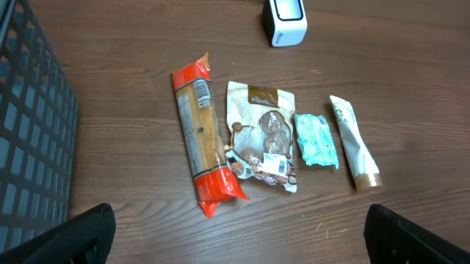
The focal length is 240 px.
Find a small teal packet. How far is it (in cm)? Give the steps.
Pixel: (313, 134)
Edge pixels: (307, 114), (321, 165)
Span in pixels = sqrt((321 - 307)**2 + (165 - 114)**2) = 53 px
True span ~ 11.3 cm
Distance from the camera = focal length * true span / span in pixels = 240 * 11.3 / 53 = 51.2 cm
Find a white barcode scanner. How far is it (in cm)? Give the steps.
Pixel: (284, 18)
Edge pixels: (263, 23), (306, 23)
Span in pixels = 306 - 263 = 43 px
True span ~ 10.9 cm
Distance from the camera = focal length * true span / span in pixels = 240 * 10.9 / 43 = 60.8 cm
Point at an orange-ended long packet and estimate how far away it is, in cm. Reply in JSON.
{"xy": [216, 180], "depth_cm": 38.9}
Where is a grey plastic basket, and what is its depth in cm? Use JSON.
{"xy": [38, 100], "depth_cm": 26.8}
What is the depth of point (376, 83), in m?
0.63
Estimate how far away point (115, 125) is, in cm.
44.7
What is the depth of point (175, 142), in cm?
45.7
